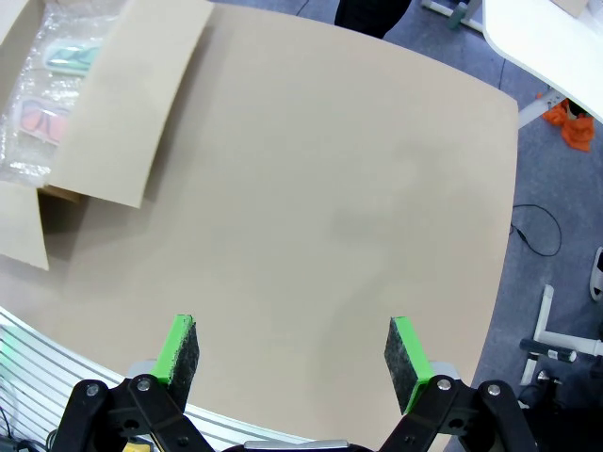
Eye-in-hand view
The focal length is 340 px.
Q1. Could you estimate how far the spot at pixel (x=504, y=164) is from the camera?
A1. roughly 46.5 centimetres

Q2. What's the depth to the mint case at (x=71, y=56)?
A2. roughly 40.2 centimetres

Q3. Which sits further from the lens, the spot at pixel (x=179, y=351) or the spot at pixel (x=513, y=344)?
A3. the spot at pixel (x=513, y=344)

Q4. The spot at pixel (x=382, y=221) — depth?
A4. roughly 44.2 centimetres

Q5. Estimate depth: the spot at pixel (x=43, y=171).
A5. roughly 39.5 centimetres

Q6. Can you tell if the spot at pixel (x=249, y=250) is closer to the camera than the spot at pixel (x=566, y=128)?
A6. yes

